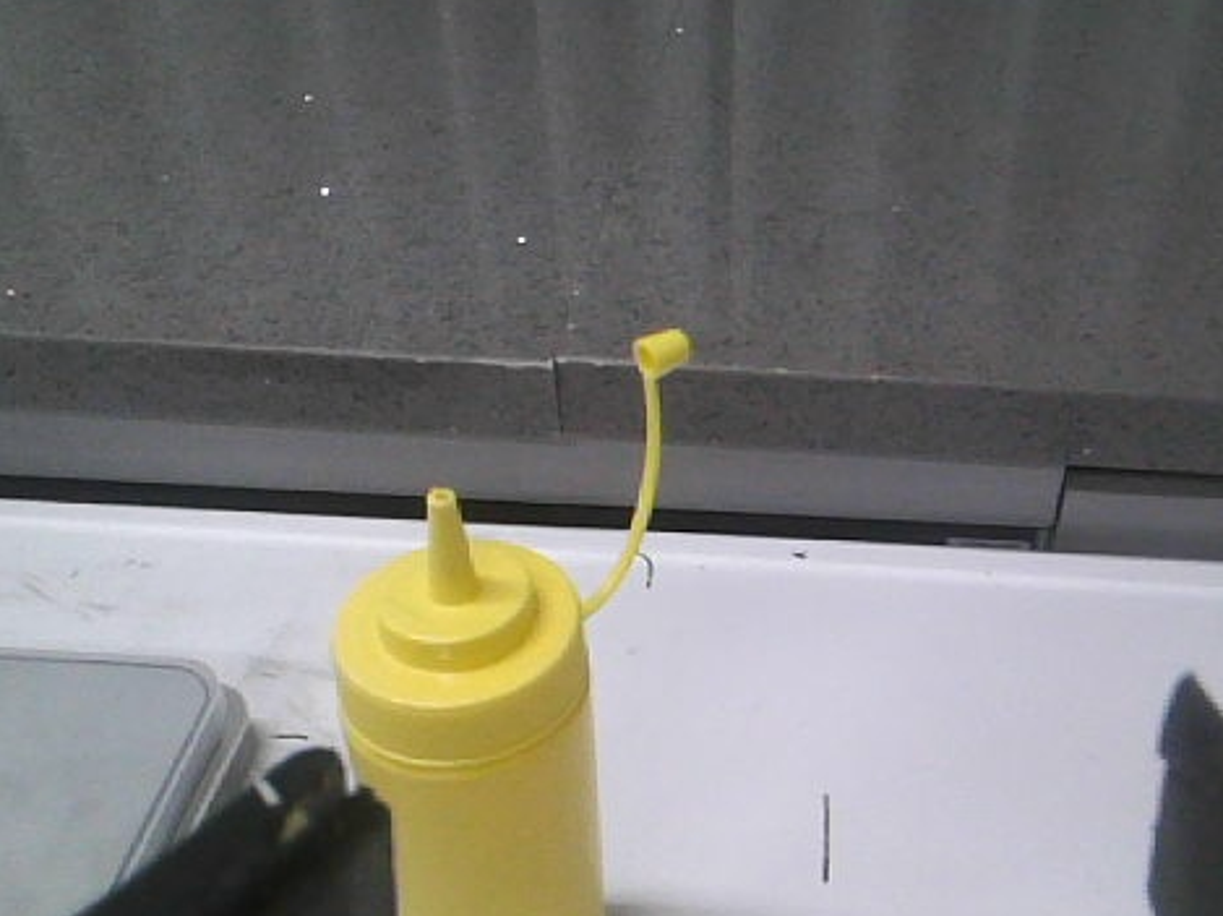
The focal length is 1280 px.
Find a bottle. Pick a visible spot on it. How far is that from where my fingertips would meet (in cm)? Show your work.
Where the fingertips would meet: at (771, 831), depth ~ 11.7 cm
Bottle: at (460, 640), depth ~ 29.5 cm
Forward = object depth - fingertip depth = 29.5 - 11.7 = 17.8 cm
Right of the fingertips ~ -6.7 cm
Down from the fingertips ~ 0.5 cm
Distance = sqrt(forward**2 + right**2 + down**2) = sqrt(17.8**2 + (-6.7)**2 + 0.5**2) = 19.0 cm
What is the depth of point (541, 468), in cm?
58.4
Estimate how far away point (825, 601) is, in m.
0.56
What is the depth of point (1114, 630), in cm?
55.4
